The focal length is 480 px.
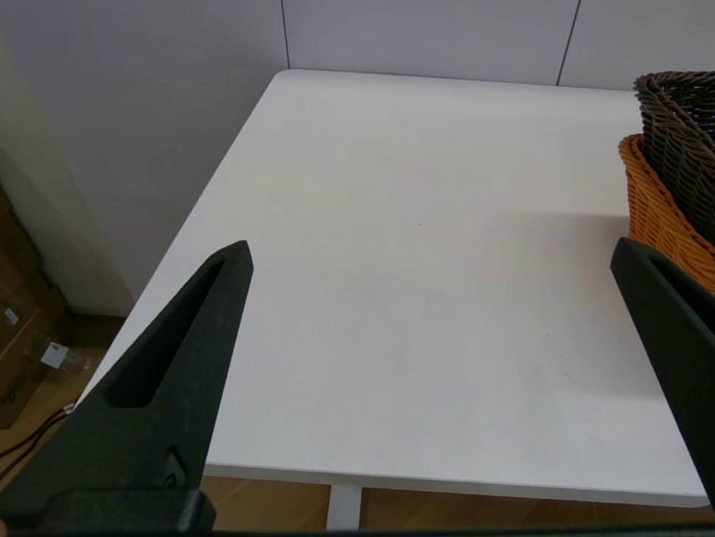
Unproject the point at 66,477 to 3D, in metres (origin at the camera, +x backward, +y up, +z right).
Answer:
(-0.065, -0.027, -0.037)

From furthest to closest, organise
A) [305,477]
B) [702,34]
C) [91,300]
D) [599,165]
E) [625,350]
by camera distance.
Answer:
[91,300] > [702,34] > [599,165] > [625,350] > [305,477]

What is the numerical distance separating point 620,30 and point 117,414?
2.622ft

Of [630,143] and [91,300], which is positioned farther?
[91,300]

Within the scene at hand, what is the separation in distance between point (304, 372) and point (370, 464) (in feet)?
0.262

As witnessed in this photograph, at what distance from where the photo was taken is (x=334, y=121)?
0.610 m

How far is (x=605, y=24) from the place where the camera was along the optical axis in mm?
652

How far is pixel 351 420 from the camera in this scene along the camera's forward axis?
12.08 inches

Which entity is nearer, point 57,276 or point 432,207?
point 432,207

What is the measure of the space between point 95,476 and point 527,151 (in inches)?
22.84

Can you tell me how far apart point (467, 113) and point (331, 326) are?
0.405 metres

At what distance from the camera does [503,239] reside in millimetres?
441

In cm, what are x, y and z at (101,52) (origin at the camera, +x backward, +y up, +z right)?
(-74.9, 31.9, -37.6)

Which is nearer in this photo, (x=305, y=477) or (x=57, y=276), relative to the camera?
(x=305, y=477)

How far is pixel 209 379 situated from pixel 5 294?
113.3 centimetres

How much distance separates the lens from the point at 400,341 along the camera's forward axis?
1.160 ft

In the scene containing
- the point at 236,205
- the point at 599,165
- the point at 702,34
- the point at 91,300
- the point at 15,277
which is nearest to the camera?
the point at 236,205

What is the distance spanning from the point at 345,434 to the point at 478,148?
0.394 m

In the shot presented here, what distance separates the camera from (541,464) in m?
0.281

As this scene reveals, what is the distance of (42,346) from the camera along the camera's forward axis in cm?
111.9

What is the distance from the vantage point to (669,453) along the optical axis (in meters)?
0.284

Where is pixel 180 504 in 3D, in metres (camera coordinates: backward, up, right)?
(-0.059, -0.028, -0.021)

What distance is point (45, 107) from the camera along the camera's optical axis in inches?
32.45
